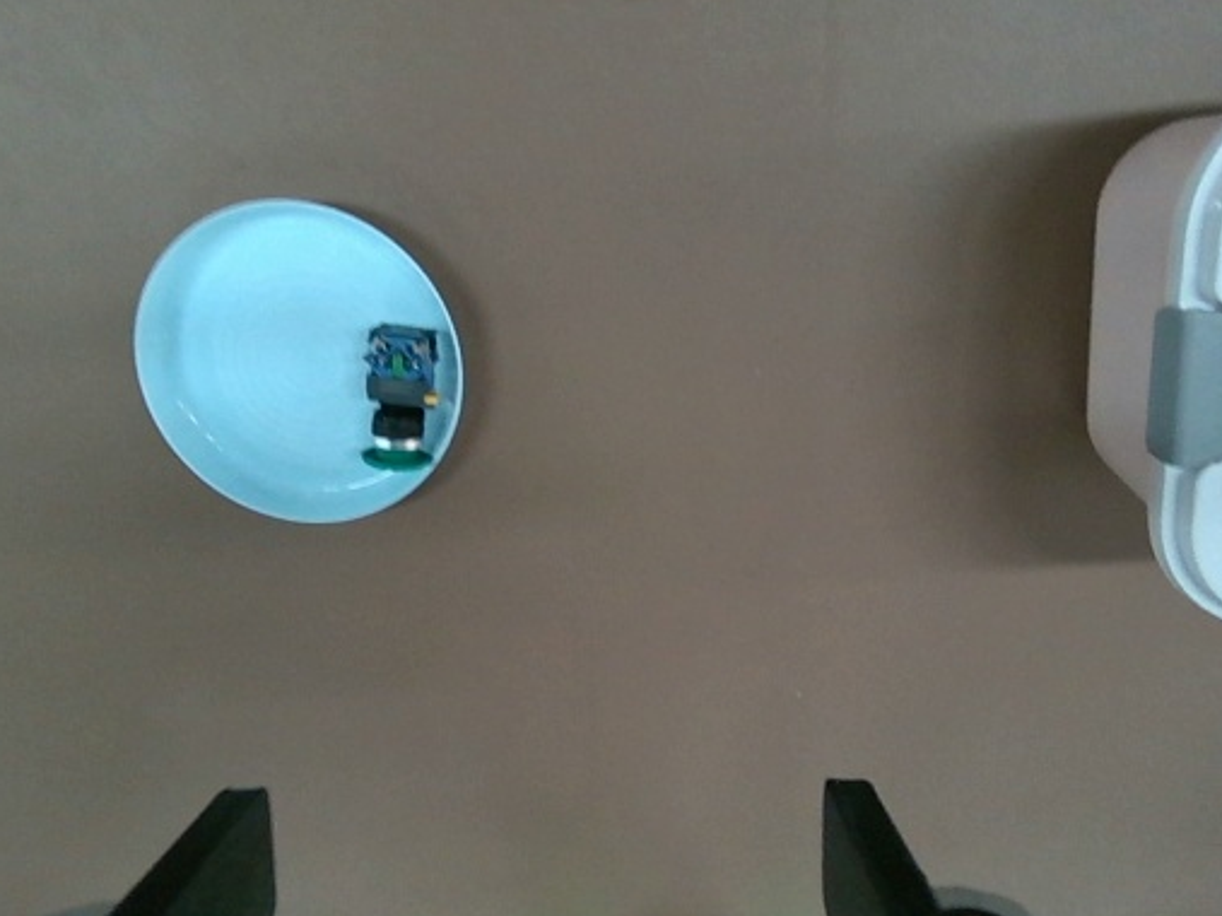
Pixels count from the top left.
The light blue plate at x=263, y=302 appears at a camera distance of 52.8 cm.
The true width of the light blue plate at x=263, y=302 is 18.4 cm.
